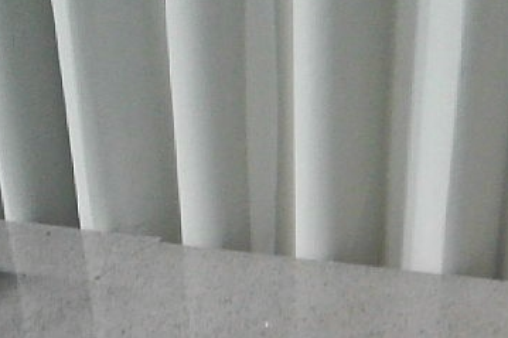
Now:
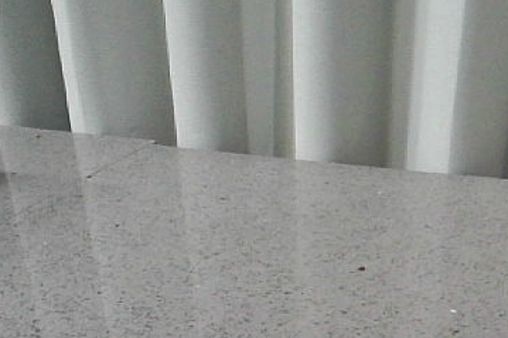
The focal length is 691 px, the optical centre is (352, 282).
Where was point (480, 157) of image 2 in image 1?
[472, 257]
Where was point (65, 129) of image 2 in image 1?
[74, 226]
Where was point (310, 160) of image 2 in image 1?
[310, 259]
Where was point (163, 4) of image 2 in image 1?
[173, 116]
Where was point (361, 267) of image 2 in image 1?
out of view
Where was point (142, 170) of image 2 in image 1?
[148, 270]
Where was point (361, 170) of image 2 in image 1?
[359, 270]
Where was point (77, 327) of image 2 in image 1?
out of view
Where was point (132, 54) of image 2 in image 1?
[142, 160]
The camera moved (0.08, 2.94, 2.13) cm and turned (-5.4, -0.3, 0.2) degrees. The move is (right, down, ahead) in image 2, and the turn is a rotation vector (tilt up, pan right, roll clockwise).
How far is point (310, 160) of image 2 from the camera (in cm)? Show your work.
Match in image 1: (310, 259)
Lens distortion: small
With the camera's turn undone = (310, 259) rotated by (5.4, 0.3, -0.2) degrees = (313, 194)
Disparity in y = 194 - 160 = 34 px
Pixels from centre = 194 - 282 = -88 px
Depth = (focal length * move down - pixels from centre * move ahead) / disparity = (691 * 2.94 - (-88) * 2.13) / 34 = (2031.54 - (-187.44)) / 34 = 2218.98 / 34 = 65.3 cm
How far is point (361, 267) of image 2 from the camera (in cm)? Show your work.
Match in image 1: out of view, so can't triangulate
Depth: about 45.0 cm
